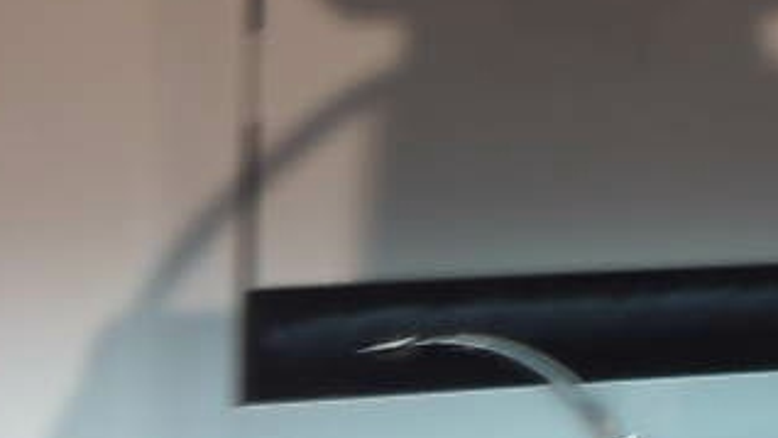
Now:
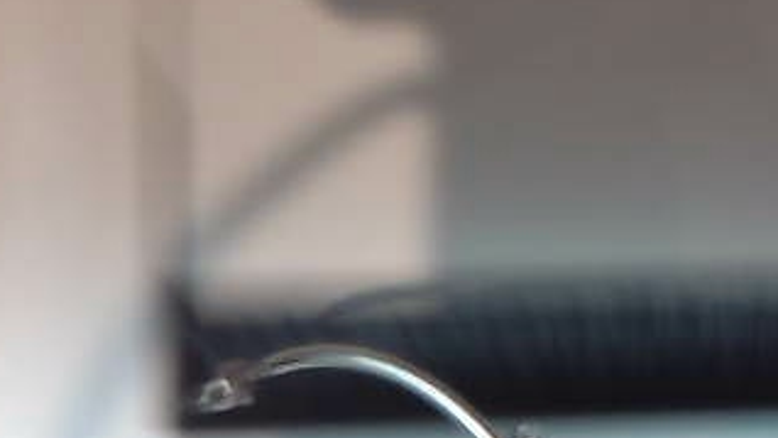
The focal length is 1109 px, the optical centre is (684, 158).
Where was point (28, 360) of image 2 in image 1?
[123, 343]
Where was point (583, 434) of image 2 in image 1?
[580, 388]
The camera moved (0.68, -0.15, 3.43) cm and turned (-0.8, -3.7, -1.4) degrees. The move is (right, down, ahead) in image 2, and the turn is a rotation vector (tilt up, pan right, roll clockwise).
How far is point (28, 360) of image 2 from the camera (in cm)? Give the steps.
In image 1: (123, 343)
Lens distortion: small
Corrected for the turn = (123, 343) rotated by (0.8, 3.7, 1.4) degrees = (207, 309)
Parallax in x = 207 − 28 = 179 px
Pixels from centre = 207 − 684 = -477 px
Depth = (focal length × move right − pixels from centre × move ahead) ÷ parallax = (1109 × 0.68 − (-477) × 3.43) ÷ 179 = (754.12 − (-1636.11)) ÷ 179 = 2390.23 ÷ 179 = 13.4 cm
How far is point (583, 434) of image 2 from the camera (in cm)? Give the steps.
In image 1: (580, 388)
Lens distortion: small
Corrected for the turn = (580, 388) rotated by (0.8, 3.7, 1.4) degrees = (647, 369)
Parallax in y = 369 − 434 = -65 px
Pixels from centre = 369 − 158 = 211 px
Depth = (focal length × move down − pixels from centre × move ahead) ÷ parallax = (1109 × (-0.15) − 211 × 3.43) ÷ (-65) = (-166.35 − 723.73) ÷ (-65) = -890.08 ÷ (-65) = 13.7 cm
